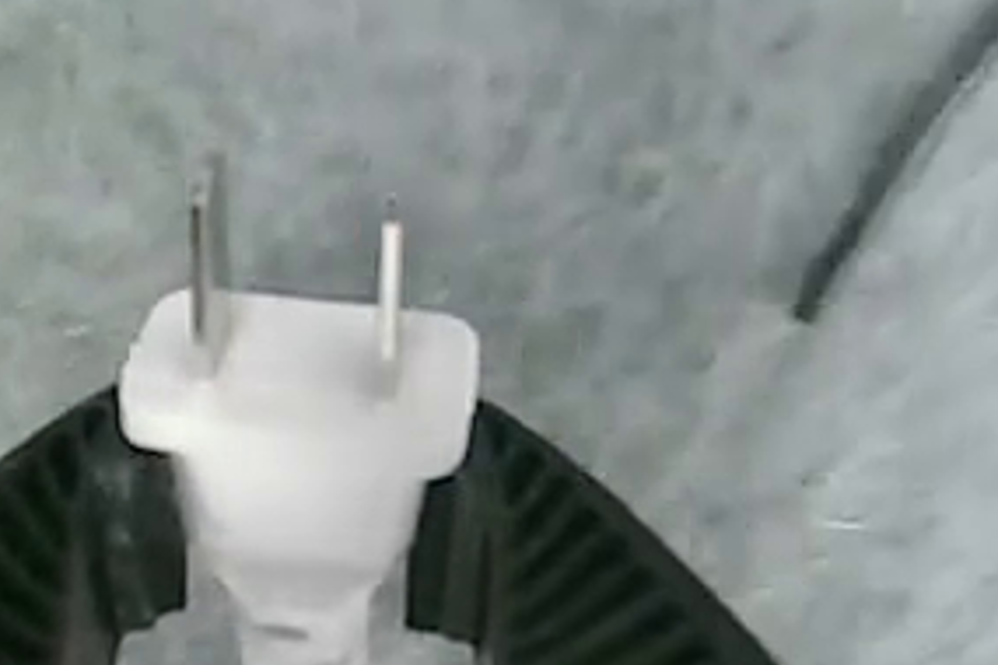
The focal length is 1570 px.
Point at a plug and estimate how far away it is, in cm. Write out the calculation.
Pixel: (302, 418)
Edges: (119, 396), (415, 513)
Span in the image = √((415 − 119)² + (513 − 396)²) = 318 px
Real span ≈ 2.3 cm
Depth = focal length × real span ÷ span in the image = 1570 × 2.3 ÷ 318 = 11.4 cm
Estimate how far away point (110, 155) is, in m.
0.162
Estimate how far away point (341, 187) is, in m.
0.172
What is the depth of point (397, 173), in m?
0.173
